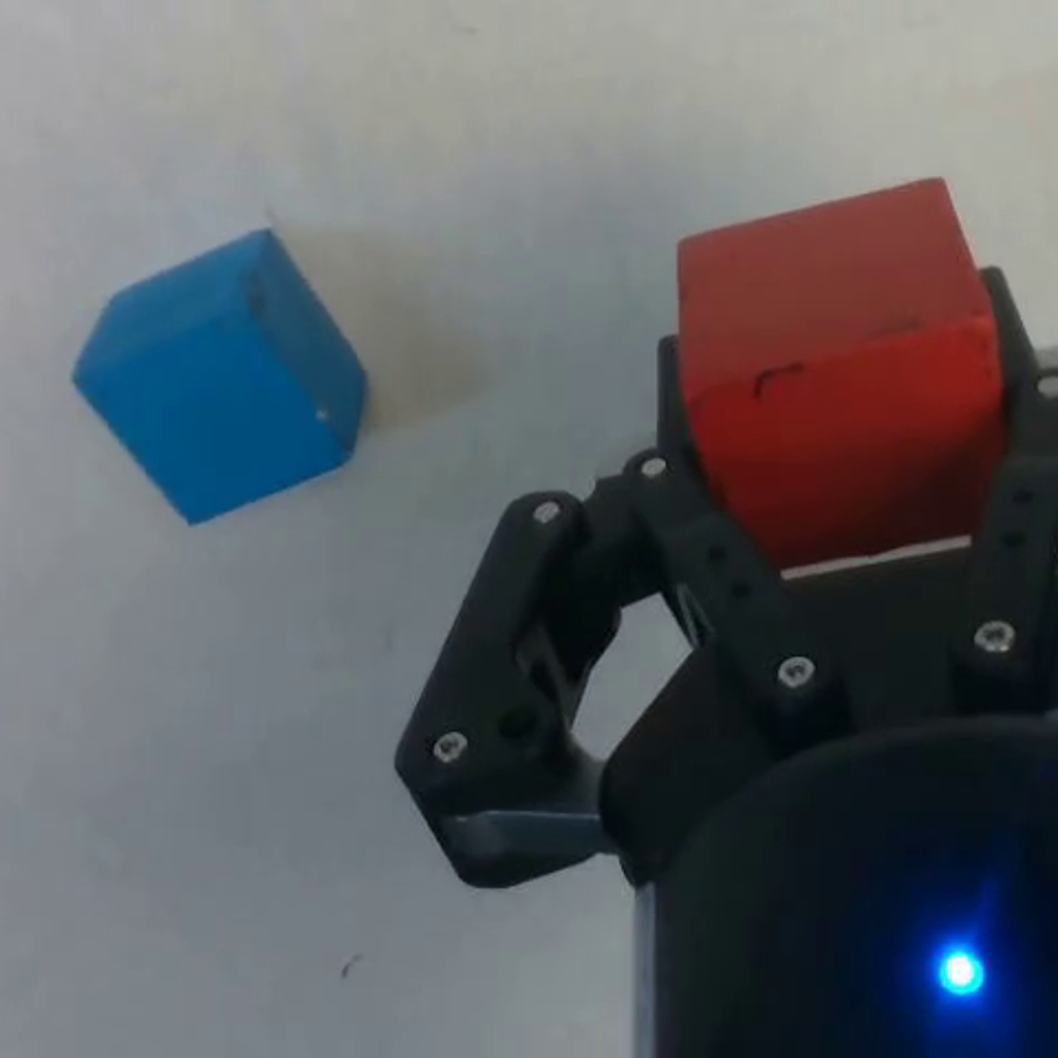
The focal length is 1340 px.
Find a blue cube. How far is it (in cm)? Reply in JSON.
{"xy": [219, 375], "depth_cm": 33.2}
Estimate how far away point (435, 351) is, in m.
0.388
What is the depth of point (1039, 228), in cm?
38.3
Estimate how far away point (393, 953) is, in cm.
53.8
